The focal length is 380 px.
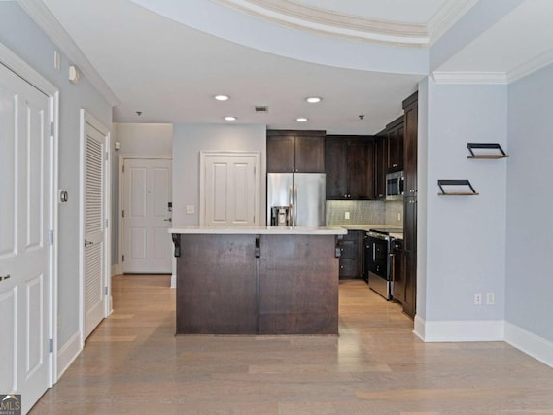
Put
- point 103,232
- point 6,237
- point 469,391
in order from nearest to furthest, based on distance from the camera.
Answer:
point 6,237
point 469,391
point 103,232

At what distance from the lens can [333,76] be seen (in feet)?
11.7

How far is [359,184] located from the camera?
265 inches

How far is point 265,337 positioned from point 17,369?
212 cm

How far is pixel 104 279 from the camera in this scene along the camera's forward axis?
430cm

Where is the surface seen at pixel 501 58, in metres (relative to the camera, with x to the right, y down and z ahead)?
(1.86, -1.24, 3.20)

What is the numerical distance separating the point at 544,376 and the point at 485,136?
208 cm

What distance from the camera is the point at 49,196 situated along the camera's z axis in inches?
104

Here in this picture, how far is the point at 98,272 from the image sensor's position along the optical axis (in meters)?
4.07

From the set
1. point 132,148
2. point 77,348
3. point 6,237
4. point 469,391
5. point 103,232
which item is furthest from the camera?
point 132,148

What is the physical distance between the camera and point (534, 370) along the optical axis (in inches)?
119

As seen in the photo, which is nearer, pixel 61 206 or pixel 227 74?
pixel 61 206

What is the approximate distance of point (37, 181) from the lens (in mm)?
2453

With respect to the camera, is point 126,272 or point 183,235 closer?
point 183,235

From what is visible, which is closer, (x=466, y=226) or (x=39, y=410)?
(x=39, y=410)

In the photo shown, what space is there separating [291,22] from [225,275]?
7.77 feet

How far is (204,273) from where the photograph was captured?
12.4 feet

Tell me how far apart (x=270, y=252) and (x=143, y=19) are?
2.29 m

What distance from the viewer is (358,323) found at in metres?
4.22

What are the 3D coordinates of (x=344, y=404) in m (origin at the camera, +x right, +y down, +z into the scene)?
(0.44, 1.28, 2.49)

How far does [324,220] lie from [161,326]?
10.3 ft

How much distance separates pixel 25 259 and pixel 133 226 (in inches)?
186

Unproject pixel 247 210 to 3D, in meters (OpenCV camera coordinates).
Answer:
(-0.45, 0.05, 5.88)
